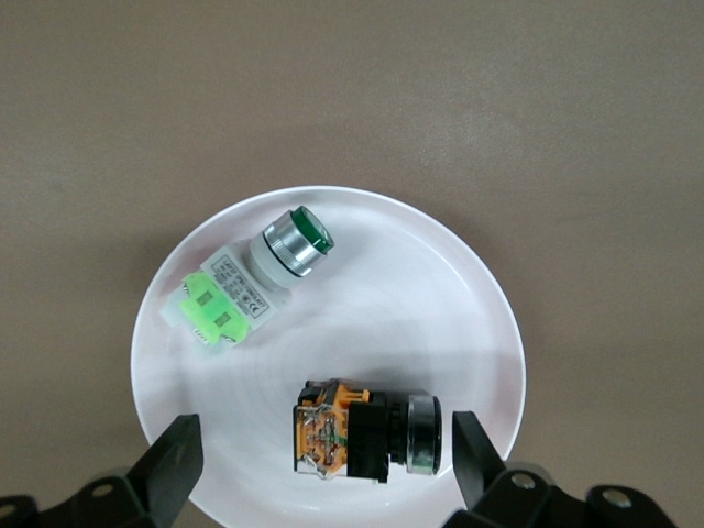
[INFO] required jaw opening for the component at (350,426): 1.5 inches
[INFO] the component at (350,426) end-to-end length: 2.6 inches
